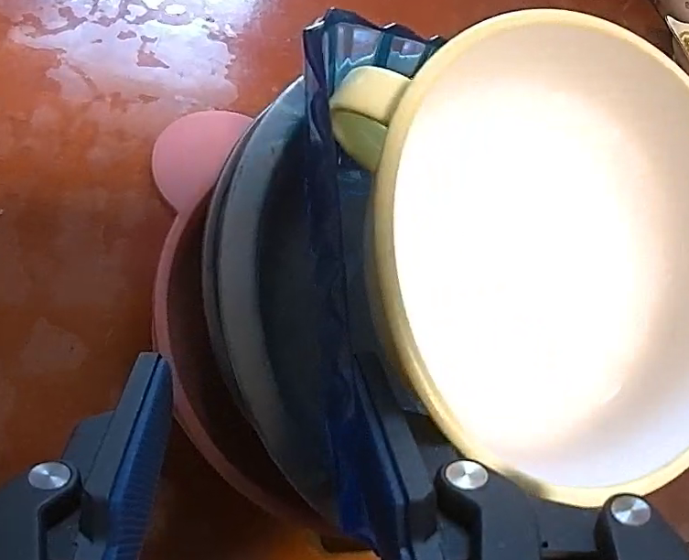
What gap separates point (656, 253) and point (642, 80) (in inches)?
1.76

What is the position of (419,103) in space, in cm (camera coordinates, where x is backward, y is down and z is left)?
(-10.7, -3.4, -1.5)

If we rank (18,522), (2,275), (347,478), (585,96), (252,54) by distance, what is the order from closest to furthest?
(18,522) < (347,478) < (585,96) < (2,275) < (252,54)

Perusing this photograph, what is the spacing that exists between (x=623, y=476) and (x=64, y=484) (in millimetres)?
107

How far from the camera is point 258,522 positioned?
16.3 cm

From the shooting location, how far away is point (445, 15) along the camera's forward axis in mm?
327

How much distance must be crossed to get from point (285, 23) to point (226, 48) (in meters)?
0.041

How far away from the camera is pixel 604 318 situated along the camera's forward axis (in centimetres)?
12.7

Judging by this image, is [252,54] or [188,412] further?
[252,54]

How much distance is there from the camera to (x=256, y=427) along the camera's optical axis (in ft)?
0.382

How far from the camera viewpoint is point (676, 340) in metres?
0.125

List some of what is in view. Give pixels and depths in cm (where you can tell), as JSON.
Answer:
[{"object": "yellow bowl", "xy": [571, 244], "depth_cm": 12.8}, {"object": "pink plate", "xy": [188, 153], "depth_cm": 20.1}, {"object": "blue see-through dish", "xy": [328, 171]}, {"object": "dark grey plate", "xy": [260, 244], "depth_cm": 12.0}]

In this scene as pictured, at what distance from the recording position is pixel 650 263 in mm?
131

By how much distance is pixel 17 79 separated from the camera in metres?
0.178

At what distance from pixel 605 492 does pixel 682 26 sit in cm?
65.3

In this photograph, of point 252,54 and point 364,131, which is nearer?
point 364,131

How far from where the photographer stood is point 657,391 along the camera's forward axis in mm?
120

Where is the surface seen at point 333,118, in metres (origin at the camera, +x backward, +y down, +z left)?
(-0.113, -0.033, 0.002)
